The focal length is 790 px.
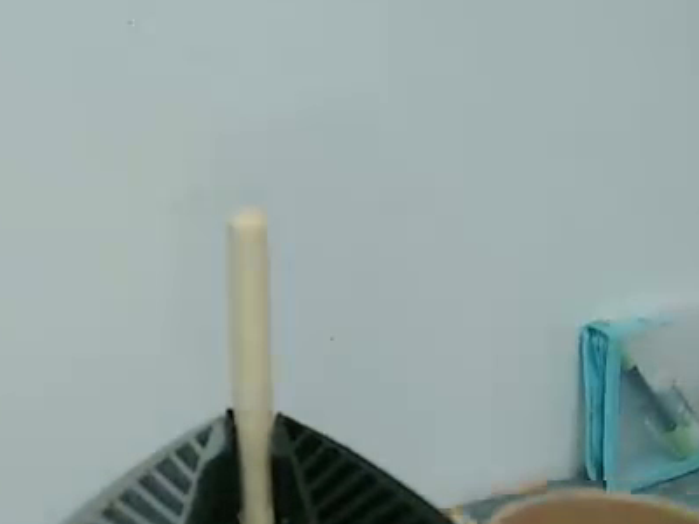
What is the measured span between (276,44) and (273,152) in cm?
5.2

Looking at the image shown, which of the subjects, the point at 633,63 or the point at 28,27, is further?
the point at 633,63

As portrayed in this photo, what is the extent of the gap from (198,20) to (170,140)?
5.7 cm

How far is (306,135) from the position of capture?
408 millimetres

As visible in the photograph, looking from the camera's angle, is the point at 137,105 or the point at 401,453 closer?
the point at 137,105

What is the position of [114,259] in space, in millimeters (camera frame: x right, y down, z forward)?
(-114, -1, 382)

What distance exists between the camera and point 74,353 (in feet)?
1.272

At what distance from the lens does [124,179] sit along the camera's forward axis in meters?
0.372

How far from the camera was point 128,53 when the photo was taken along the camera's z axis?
36.1 cm

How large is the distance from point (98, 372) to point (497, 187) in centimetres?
24.9

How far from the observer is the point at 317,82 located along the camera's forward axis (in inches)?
15.83

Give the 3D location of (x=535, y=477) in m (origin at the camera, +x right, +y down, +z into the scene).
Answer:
(0.134, 0.156, 0.576)

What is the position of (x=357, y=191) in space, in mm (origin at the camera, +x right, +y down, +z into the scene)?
(4, -39, 436)

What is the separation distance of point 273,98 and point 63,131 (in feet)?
0.333

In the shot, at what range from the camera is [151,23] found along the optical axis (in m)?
0.362

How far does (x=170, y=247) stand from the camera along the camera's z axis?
1.291 feet

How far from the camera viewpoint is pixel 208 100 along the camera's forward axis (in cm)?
38.1

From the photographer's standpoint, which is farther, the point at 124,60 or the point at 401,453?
the point at 401,453

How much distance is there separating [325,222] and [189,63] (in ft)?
0.369

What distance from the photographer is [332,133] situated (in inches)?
16.31

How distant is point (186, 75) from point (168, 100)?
0.046ft
